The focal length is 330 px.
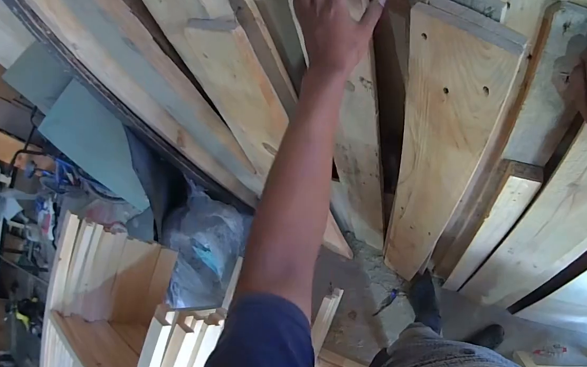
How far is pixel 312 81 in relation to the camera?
1.195 ft

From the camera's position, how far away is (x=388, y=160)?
0.819 metres

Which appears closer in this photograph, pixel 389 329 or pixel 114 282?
pixel 114 282

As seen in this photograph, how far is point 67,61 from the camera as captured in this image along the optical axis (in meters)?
0.680

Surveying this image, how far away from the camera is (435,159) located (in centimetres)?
51.8

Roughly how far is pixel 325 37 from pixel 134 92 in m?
0.671

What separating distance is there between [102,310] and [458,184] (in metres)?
0.884

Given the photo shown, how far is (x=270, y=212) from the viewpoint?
0.341m

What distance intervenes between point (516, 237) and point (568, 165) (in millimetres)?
295

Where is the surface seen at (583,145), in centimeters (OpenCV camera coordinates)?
(39.5, -3.8, 31.8)

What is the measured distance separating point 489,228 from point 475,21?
20.20 inches

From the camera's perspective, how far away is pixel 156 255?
2.778ft

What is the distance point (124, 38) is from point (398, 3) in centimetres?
49.8

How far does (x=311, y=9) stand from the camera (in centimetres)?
36.5

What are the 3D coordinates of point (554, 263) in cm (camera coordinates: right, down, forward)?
(59.3, 21.0, 57.3)

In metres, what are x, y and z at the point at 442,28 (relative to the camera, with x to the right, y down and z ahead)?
(0.164, -0.169, 0.308)

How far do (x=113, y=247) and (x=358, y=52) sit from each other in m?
0.707

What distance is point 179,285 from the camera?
4.899 ft

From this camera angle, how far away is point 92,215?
2321mm
